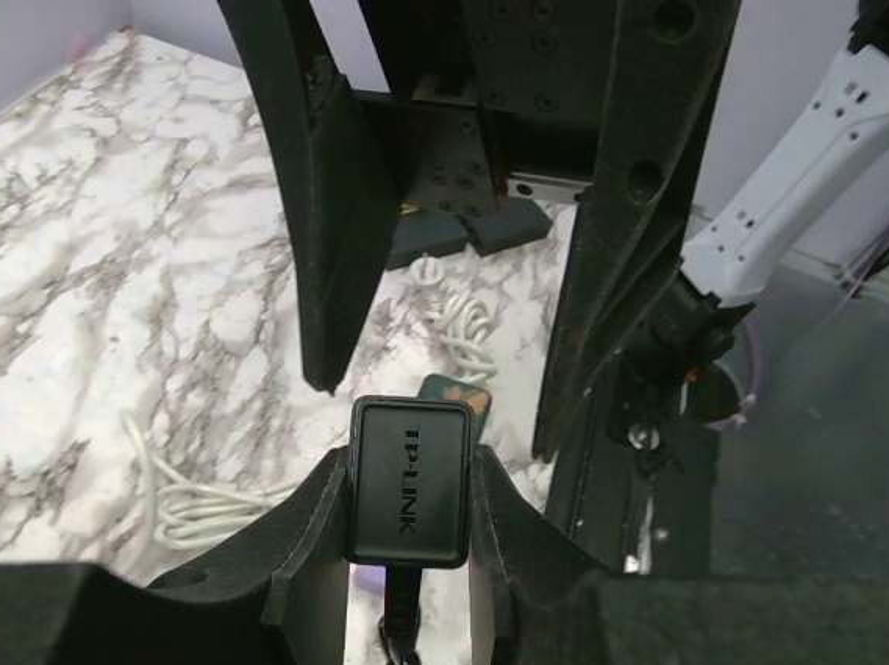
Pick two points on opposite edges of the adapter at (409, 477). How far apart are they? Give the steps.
Physical span: about 3.4 cm
Endpoints: (406, 565), (412, 398)
Span in the image = sqrt((412 - 406)^2 + (565 - 398)^2) = 167 px
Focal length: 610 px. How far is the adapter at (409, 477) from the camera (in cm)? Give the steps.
Depth = focal length * physical span / span in the image = 610 * 3.4 / 167 = 12.4 cm
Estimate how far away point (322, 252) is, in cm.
18.1
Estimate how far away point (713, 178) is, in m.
0.786
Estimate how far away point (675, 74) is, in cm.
12.1
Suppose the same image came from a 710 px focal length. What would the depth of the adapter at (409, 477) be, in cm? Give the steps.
Depth = focal length * physical span / span in the image = 710 * 3.4 / 167 = 14.5 cm
